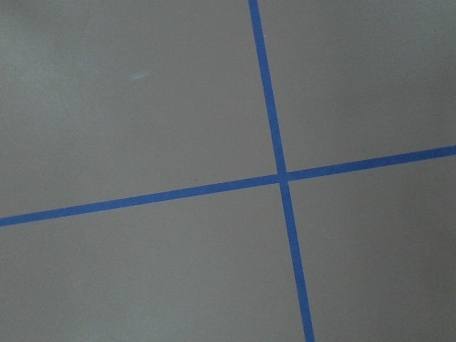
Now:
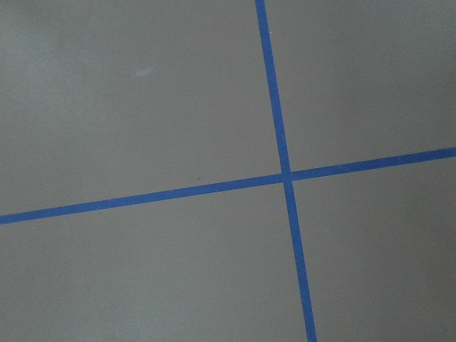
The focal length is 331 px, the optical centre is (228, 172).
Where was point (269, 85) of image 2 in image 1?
[264, 86]
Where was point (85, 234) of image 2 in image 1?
[83, 237]
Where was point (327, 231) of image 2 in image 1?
[323, 230]
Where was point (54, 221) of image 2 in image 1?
[52, 224]
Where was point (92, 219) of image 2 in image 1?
[91, 222]
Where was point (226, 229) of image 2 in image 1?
[223, 229]
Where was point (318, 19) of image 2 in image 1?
[312, 21]
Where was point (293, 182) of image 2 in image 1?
[289, 183]
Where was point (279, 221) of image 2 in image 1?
[276, 221]
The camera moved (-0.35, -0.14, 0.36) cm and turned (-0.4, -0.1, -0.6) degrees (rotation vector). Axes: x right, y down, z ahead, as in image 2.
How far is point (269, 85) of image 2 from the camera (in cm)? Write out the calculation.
Match in image 1: (264, 86)
Lens distortion: small
Corrected for the turn = (264, 86) rotated by (0.4, 0.1, 0.6) degrees = (266, 84)
Disparity in x = 266 - 269 = -3 px, too small to triangulate
Estimated depth ≈ 36.8 cm
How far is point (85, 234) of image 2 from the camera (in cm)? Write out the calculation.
Match in image 1: (83, 237)
Lens distortion: small
Corrected for the turn = (83, 237) rotated by (0.4, 0.1, 0.6) degrees = (83, 233)
Disparity in x = 83 - 85 = -2 px, too small to triangulate
Estimated depth ≈ 39.4 cm
